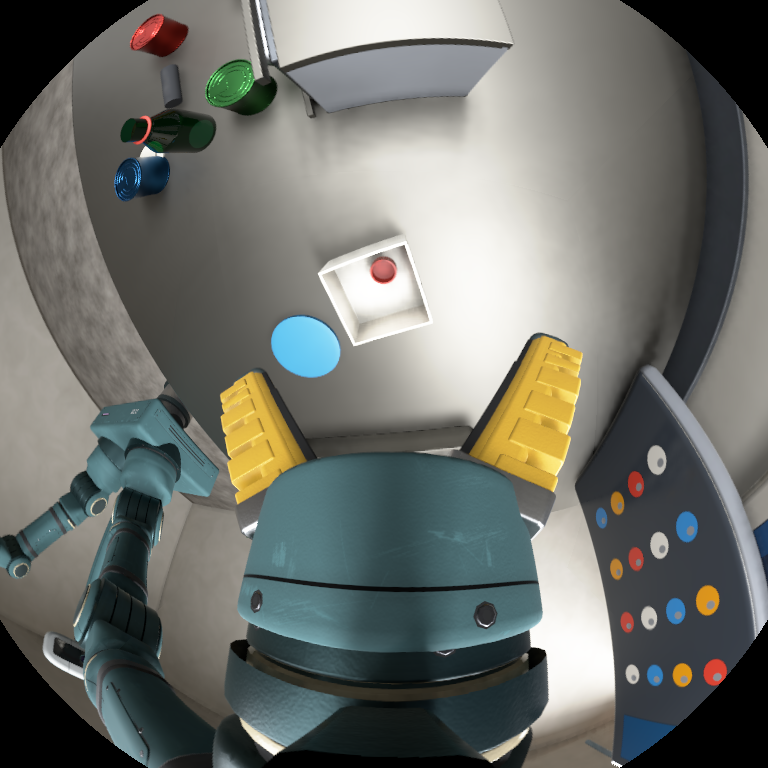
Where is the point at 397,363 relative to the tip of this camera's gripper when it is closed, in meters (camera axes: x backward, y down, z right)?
(-0.293, -0.028, 0.015)

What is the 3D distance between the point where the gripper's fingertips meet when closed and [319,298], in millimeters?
270

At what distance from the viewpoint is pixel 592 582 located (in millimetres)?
1717

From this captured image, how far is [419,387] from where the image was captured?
0.441 meters

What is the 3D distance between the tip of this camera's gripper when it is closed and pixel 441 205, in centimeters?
25.5

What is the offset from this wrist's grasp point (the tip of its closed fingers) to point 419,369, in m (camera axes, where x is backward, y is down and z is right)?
(-0.299, -0.019, 0.050)

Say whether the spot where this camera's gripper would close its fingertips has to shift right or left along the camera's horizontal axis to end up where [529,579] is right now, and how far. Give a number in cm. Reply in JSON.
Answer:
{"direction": "right", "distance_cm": 2.1}

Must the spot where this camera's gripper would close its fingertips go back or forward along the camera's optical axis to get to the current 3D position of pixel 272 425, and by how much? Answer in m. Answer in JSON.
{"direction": "back", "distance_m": 0.035}

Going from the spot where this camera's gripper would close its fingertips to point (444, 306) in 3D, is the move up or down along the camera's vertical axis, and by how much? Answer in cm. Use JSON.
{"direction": "up", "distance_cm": 10.0}

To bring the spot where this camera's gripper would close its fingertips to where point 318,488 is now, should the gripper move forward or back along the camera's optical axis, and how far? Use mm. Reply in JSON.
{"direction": "back", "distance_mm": 75}

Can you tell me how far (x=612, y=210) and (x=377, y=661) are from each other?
46.2cm

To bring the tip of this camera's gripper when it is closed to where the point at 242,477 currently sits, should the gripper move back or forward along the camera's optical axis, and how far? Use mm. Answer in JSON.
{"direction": "back", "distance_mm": 50}

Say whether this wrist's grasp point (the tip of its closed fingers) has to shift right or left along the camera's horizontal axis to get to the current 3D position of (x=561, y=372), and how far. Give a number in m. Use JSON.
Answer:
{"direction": "right", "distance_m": 0.053}

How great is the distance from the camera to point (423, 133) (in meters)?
0.205

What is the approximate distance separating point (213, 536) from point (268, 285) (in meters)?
4.155

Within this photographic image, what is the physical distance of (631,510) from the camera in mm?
366

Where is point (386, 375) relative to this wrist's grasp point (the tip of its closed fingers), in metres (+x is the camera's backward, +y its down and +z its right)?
(-0.309, -0.010, -0.001)

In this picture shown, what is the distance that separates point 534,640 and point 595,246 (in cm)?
316.1

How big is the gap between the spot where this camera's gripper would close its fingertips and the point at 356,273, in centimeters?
24.6

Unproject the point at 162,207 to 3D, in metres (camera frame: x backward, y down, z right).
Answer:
(-0.239, -0.255, -0.321)
